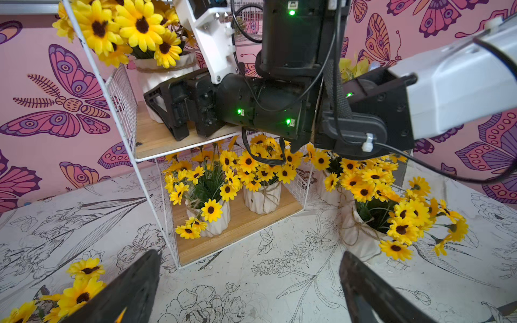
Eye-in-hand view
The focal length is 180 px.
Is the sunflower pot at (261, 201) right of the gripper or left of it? right
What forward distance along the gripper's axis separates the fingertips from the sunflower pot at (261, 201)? 26.2 centimetres
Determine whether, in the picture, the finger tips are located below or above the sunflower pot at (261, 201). below
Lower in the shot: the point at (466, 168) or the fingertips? the fingertips
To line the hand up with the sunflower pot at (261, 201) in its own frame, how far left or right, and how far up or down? right 2.5 centimetres; down 17.7 centimetres
